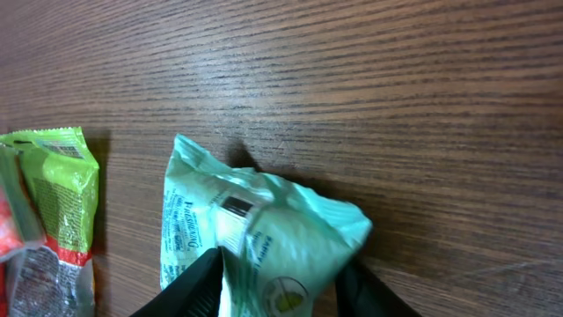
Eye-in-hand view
In this photo, of point x=309, y=20 and point x=547, y=230, the one closer to the camera is point x=547, y=230.
From the viewpoint of this photo, point x=76, y=167 is 17.7 centimeters away.
Point x=82, y=88 has a depth from the camera of 17.8 centimeters.
Point x=237, y=68 lies at roughly 12.3 centimeters from the camera.
Point x=343, y=252 sits 8.2 centimeters from the camera.
Point x=292, y=303 is at a depth of 8.3 centimeters.
